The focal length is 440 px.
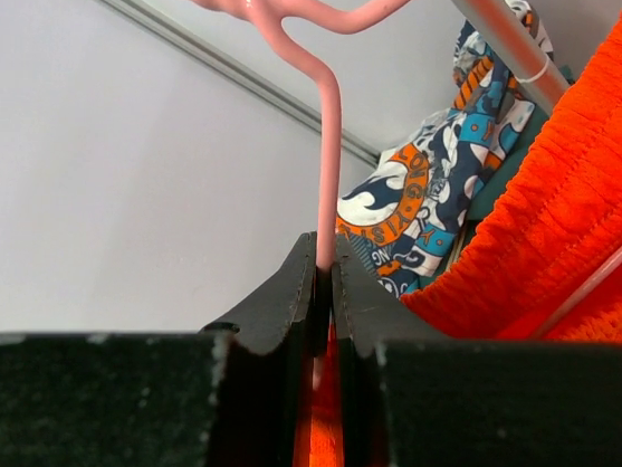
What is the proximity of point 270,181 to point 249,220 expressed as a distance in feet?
0.292

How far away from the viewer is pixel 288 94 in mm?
821

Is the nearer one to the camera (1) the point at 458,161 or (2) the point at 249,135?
(1) the point at 458,161

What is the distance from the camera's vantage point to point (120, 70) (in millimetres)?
689

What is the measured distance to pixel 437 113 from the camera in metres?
0.712

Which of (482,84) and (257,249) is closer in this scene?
(482,84)

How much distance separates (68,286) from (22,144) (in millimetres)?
214

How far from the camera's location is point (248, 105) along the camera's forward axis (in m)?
0.807

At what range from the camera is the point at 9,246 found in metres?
0.605

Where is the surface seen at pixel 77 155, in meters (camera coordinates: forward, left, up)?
(0.655, 0.355, 0.120)

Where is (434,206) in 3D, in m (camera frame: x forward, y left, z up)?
(0.475, -0.140, 0.034)

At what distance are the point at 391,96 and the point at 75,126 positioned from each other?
506 mm

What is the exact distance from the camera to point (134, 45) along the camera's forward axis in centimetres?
70.0

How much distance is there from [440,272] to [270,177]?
1.463ft

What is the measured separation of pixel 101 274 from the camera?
0.668 metres

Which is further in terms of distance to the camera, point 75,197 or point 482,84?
point 75,197

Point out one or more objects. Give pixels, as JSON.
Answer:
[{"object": "pink hanger", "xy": [325, 131]}]

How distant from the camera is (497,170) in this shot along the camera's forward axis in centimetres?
45.6
